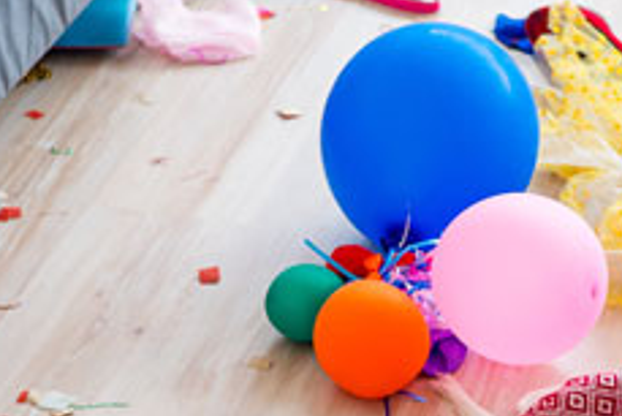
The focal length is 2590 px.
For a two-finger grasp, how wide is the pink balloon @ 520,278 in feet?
Just about 0.6 ft.

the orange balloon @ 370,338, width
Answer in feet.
Roughly 0.4 ft.

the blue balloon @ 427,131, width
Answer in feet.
It's about 0.8 ft across.

